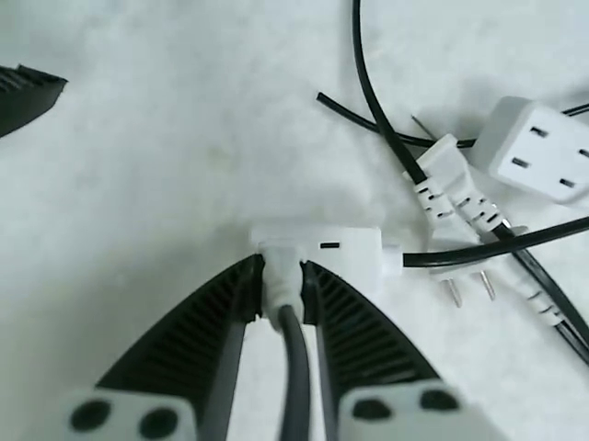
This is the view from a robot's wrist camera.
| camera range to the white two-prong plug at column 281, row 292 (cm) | 12.1 |
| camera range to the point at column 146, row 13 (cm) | 17.1 |
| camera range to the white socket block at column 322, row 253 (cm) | 14.4 |
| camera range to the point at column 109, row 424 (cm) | 6.9 |
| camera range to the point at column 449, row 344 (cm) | 16.5 |
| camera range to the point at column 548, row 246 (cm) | 16.9 |
